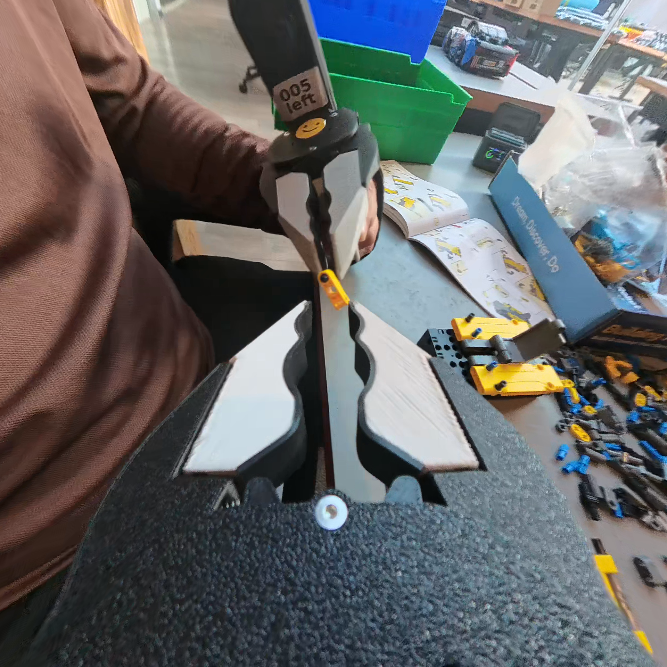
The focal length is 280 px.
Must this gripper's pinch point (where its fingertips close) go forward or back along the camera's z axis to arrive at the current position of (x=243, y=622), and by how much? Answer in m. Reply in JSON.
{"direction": "back", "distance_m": 0.113}

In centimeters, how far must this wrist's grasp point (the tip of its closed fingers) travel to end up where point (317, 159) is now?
13.1

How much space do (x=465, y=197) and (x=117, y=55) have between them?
45.9 cm

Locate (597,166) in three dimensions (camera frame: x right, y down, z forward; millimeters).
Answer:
(279, -176, 295)

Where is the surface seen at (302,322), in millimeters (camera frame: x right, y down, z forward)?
(-13, -5, 120)

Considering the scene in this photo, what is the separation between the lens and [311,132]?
8.58 inches

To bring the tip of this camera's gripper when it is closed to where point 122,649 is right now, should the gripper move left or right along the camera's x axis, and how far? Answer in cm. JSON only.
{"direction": "left", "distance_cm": 2.8}

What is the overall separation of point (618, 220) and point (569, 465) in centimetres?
25.8

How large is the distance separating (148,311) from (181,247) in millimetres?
784

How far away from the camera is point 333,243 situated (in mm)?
163

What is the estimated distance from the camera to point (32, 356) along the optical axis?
15.1 centimetres

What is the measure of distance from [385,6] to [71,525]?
0.898 metres

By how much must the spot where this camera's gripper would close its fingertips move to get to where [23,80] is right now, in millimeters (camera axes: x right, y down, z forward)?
(-176, -130, 7)

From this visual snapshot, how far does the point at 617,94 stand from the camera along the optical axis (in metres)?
3.116

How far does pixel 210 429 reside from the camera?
7.1 cm

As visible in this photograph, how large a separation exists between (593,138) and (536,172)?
0.213 ft

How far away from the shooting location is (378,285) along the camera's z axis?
304 millimetres

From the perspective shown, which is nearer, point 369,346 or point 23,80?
point 369,346

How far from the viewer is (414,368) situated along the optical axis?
0.092 m

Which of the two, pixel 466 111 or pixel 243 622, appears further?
pixel 466 111

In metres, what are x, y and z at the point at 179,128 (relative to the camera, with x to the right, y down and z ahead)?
(-0.162, -0.215, 0.294)

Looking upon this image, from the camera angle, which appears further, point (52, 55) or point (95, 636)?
point (52, 55)

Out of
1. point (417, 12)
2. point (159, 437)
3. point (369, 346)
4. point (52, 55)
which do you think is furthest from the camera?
point (417, 12)

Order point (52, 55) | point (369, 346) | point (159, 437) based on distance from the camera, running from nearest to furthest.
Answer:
point (159, 437), point (369, 346), point (52, 55)

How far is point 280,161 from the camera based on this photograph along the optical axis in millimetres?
212

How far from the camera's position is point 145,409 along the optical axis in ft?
0.717

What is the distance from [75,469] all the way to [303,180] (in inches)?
9.49
